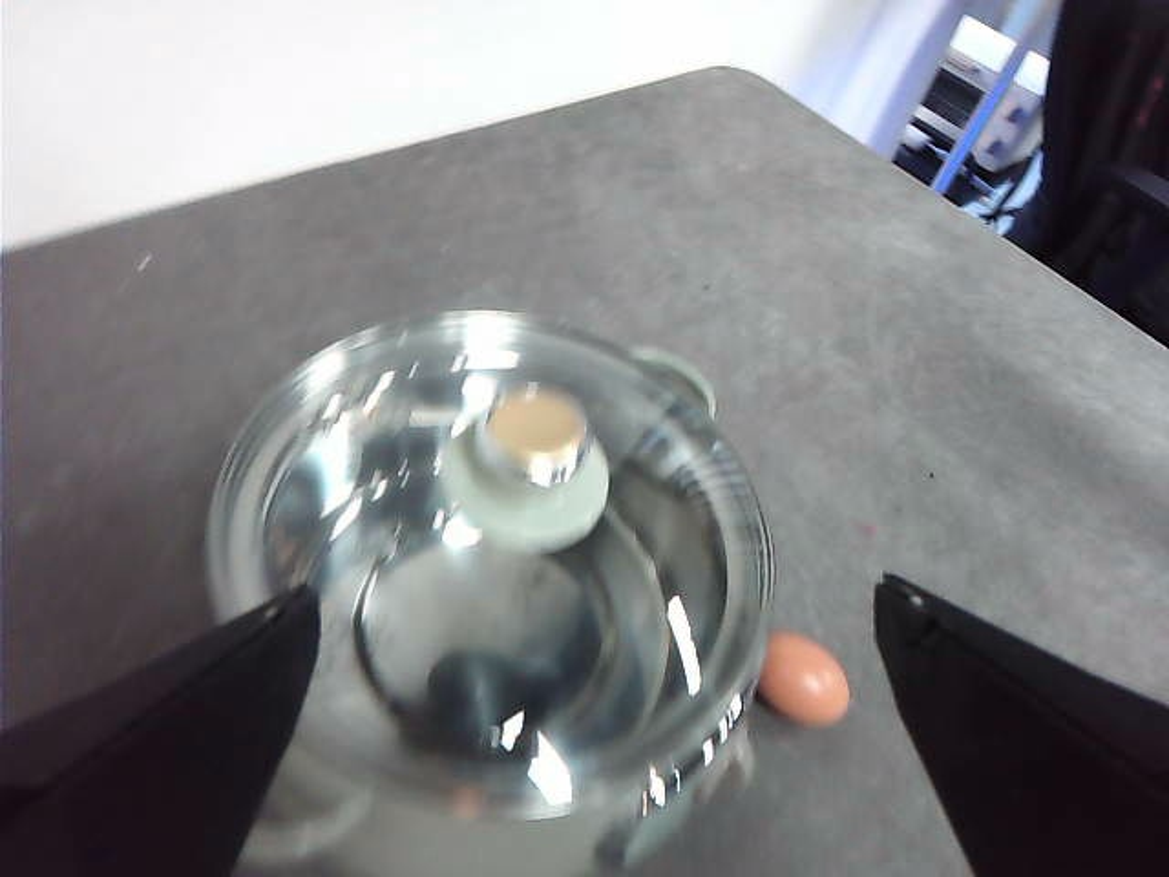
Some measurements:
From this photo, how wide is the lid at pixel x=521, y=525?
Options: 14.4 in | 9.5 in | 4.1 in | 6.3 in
9.5 in
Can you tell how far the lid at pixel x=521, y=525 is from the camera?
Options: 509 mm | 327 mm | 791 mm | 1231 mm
327 mm
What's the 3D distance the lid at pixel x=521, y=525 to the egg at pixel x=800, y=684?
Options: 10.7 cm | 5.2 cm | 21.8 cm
21.8 cm
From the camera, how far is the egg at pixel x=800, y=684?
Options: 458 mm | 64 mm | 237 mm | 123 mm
458 mm
